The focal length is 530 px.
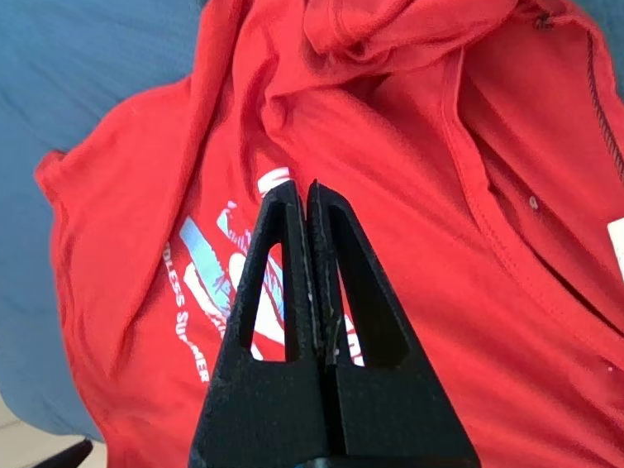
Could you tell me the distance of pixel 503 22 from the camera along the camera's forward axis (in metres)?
0.25

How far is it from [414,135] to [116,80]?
321mm

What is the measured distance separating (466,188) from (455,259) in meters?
0.04

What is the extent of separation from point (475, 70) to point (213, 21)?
0.17 meters

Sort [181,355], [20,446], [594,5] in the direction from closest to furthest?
1. [594,5]
2. [181,355]
3. [20,446]

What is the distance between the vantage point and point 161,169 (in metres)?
0.41

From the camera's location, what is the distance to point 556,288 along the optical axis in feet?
0.83

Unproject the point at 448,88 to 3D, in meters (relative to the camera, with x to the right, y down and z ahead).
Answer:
(0.064, -0.070, 0.263)

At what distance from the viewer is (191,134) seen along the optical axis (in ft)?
1.21

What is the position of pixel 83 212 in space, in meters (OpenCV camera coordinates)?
(-0.227, -0.021, 0.509)

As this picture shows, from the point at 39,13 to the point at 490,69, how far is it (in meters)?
0.53

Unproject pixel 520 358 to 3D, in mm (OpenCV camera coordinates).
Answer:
(98, 59, 269)

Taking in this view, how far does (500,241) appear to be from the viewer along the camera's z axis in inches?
10.39

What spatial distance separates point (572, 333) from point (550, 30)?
0.14 metres

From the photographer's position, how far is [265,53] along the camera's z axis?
318mm

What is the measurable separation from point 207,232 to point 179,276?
0.06 meters

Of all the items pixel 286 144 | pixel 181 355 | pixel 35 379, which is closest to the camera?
pixel 286 144

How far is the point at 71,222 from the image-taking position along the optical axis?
52.6 cm

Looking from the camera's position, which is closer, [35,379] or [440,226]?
[440,226]

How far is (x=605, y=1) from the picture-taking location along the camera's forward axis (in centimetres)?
23.5

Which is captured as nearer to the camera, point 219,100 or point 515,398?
point 515,398

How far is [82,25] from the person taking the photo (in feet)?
1.69

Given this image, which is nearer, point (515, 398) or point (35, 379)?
point (515, 398)
